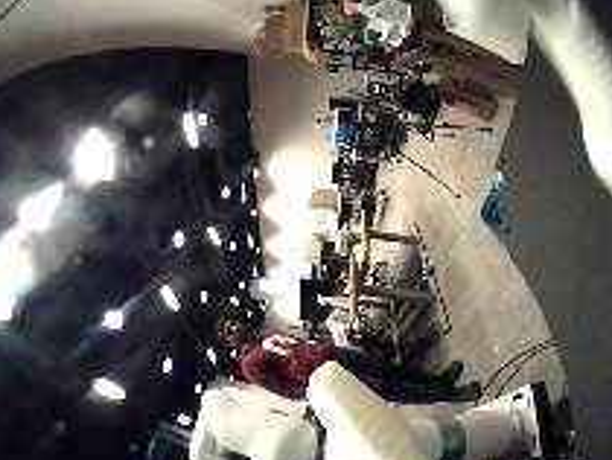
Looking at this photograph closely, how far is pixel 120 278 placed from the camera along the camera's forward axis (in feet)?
9.00

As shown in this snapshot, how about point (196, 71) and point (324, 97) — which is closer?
point (196, 71)

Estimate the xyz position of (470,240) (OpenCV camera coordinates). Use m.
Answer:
(1.303, 0.070, 1.483)

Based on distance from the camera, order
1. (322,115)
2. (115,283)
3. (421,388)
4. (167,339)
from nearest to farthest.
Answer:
(421,388)
(115,283)
(167,339)
(322,115)

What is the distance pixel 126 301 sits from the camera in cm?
283.4

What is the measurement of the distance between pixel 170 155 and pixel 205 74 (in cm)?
195.6

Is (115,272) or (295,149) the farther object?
(295,149)

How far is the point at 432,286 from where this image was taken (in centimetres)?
194.3

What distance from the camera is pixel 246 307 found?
7002mm

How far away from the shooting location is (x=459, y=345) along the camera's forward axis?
4.371ft

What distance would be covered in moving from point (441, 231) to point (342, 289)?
117.8 cm

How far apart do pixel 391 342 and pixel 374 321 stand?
126.0 cm

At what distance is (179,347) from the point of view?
4038 mm

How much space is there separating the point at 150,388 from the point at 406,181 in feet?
19.84

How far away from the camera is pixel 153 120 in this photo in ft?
9.62

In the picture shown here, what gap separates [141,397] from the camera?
2.82m

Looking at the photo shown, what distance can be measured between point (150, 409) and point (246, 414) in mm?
5221

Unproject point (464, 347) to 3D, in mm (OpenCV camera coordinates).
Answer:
(1167, 859, 1250)

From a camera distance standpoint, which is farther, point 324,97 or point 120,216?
point 324,97

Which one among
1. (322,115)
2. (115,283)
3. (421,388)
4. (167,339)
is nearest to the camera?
(421,388)

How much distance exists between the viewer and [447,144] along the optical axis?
1.99 m

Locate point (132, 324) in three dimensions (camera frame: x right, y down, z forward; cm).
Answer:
(-295.7, 157.5, 292.2)

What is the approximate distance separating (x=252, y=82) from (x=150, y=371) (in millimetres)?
7148
